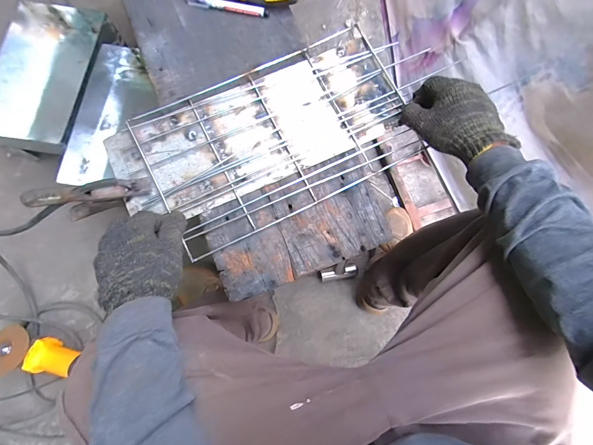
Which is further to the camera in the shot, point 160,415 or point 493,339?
point 493,339

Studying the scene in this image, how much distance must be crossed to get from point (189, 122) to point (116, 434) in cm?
37.4

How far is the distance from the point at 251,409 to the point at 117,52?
0.891 meters

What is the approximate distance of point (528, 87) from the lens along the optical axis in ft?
1.962

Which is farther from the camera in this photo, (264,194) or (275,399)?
(264,194)

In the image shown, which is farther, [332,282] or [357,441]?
[332,282]

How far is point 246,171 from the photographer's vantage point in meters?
0.435

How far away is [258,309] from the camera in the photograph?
0.658 meters

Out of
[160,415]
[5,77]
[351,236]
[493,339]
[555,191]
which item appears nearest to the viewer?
[160,415]

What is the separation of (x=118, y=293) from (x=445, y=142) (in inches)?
16.17

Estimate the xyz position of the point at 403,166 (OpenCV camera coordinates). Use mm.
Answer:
(312, -163, 875)

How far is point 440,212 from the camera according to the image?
85.3 cm

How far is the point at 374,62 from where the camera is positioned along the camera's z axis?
46.9 cm

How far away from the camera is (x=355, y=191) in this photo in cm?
43.7

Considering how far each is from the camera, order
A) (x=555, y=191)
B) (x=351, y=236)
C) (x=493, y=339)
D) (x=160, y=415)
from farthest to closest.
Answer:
(x=351, y=236) → (x=493, y=339) → (x=555, y=191) → (x=160, y=415)

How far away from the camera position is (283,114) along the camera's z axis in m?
0.451

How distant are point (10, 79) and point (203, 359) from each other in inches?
35.63

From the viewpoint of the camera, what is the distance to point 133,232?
0.329m

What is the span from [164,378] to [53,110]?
2.807 ft

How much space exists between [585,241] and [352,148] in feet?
0.924

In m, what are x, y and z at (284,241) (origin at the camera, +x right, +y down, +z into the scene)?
(-0.016, 0.027, 0.419)

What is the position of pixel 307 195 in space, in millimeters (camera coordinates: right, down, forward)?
(16, -38, 432)

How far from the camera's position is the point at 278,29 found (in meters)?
0.481
